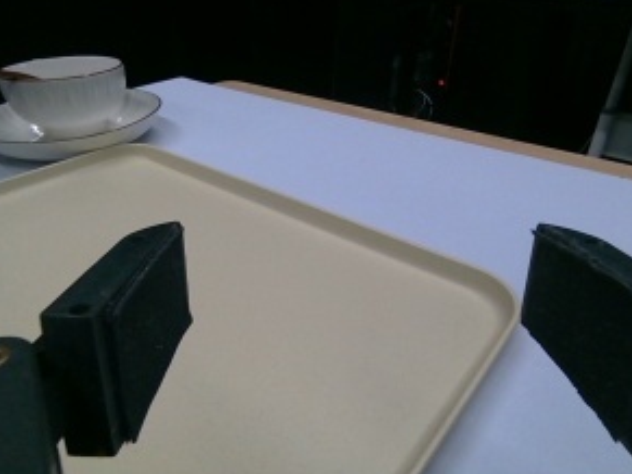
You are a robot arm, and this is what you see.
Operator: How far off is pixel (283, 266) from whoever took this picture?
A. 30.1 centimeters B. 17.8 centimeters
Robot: A.
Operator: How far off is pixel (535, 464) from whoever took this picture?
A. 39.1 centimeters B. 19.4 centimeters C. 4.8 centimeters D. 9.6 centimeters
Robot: B.
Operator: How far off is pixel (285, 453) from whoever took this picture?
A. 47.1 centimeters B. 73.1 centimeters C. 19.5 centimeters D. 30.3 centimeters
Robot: C.
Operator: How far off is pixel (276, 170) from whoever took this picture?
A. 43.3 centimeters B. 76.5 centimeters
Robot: A.
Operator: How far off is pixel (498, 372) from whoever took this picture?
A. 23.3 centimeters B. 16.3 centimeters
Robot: A.
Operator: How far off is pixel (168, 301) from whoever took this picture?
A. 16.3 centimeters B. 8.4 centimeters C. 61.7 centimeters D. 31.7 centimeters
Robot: B.
